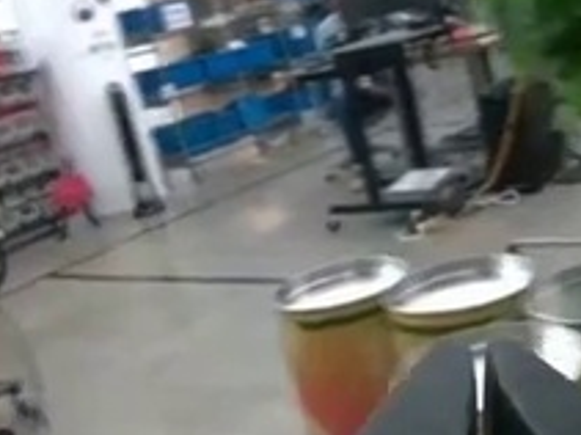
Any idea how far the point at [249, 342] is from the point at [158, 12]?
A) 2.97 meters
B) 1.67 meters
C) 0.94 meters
A
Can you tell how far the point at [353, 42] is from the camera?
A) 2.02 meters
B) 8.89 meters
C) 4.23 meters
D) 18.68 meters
C
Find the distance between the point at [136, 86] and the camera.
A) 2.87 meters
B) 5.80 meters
B
